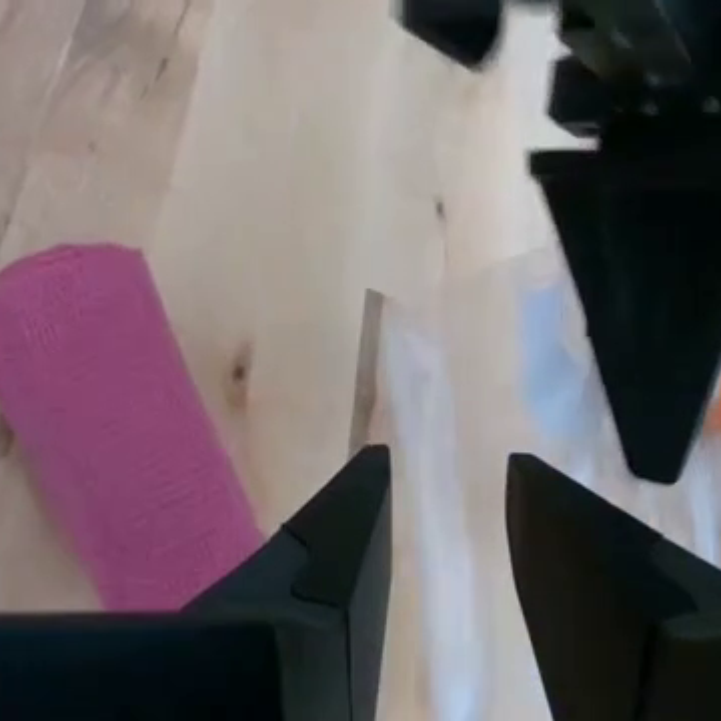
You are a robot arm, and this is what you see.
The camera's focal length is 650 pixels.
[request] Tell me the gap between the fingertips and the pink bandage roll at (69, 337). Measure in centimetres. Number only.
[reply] 12.0
